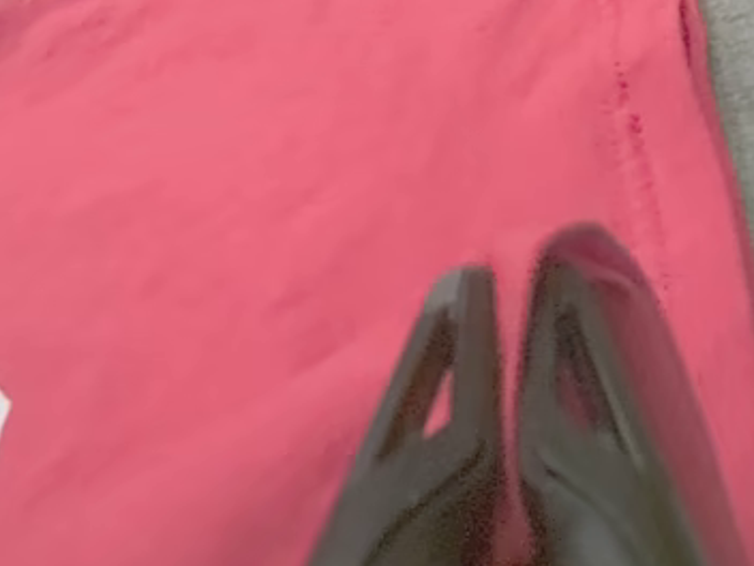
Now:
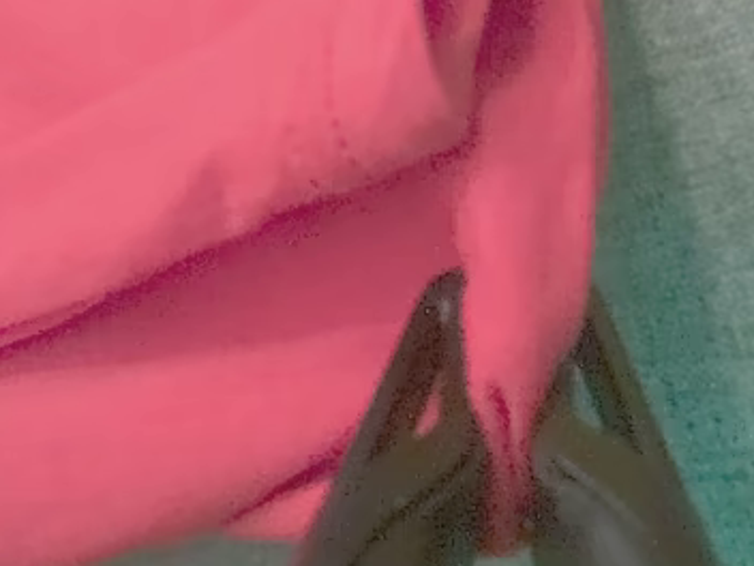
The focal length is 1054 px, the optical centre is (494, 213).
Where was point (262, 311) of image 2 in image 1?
out of view
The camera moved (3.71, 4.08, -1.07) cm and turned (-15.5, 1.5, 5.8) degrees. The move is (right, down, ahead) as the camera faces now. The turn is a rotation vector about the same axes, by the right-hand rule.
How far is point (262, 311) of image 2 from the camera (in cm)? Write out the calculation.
In image 1: out of view, so can't triangulate
Depth by eye ≈ 12.7 cm
